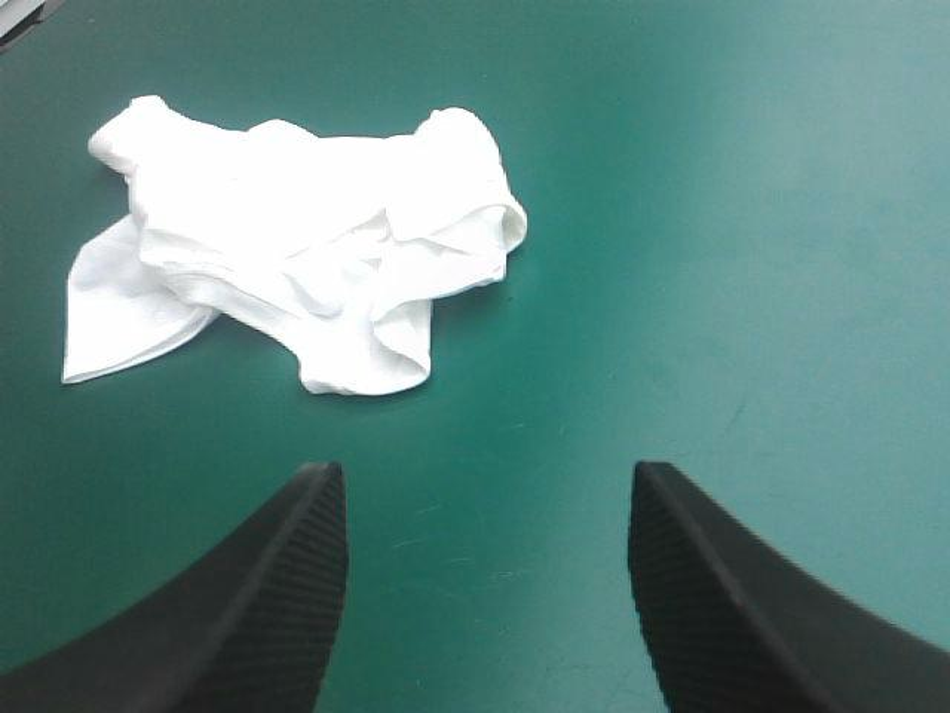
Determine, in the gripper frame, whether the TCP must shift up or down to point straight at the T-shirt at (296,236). It's down.
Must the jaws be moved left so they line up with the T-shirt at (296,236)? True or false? true
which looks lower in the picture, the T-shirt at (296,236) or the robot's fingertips The robot's fingertips are lower in the picture.
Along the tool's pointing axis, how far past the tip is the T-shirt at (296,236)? 38 centimeters from the fingertips.
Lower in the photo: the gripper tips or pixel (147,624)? Pixel (147,624) is lower in the photo.
